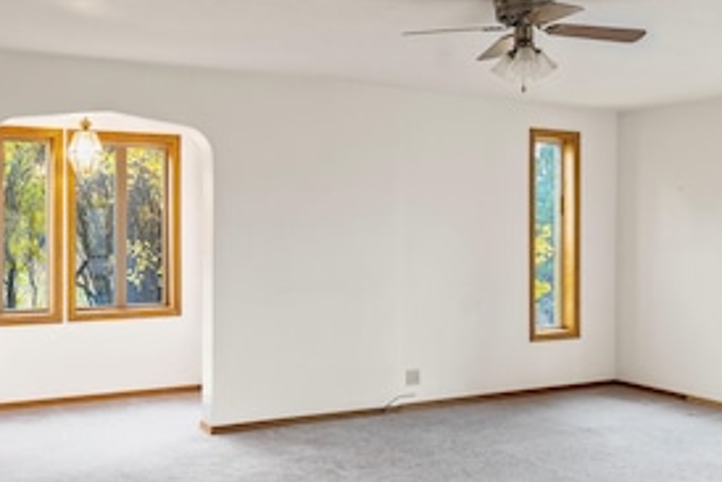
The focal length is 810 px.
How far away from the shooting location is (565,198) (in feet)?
24.3

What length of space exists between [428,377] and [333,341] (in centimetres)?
94

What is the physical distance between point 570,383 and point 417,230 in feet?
6.99

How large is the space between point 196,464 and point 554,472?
6.91 ft

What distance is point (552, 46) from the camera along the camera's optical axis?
16.0 feet

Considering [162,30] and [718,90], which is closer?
[162,30]

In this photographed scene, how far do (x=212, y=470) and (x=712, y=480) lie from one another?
285 centimetres

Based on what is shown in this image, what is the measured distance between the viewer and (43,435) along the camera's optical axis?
541 centimetres

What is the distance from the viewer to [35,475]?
4533 millimetres

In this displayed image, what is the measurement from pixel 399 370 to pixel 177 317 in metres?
2.04

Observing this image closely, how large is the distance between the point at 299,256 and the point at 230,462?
62.1 inches

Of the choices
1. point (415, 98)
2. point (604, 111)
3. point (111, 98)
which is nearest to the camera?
point (111, 98)

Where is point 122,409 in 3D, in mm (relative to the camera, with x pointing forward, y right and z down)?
(6254, -1893, 1328)

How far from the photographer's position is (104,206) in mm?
6744

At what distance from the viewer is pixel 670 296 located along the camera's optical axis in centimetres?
718

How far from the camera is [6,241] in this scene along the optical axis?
6304 millimetres

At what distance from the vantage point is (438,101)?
6.48 metres

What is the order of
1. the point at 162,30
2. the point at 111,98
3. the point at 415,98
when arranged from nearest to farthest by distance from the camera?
the point at 162,30
the point at 111,98
the point at 415,98

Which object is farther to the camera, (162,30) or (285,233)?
(285,233)

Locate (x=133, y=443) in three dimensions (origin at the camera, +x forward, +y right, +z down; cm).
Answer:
(528, -152, 135)

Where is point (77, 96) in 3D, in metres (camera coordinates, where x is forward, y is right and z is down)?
(4.90, -1.78, -0.91)

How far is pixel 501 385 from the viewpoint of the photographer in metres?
6.92
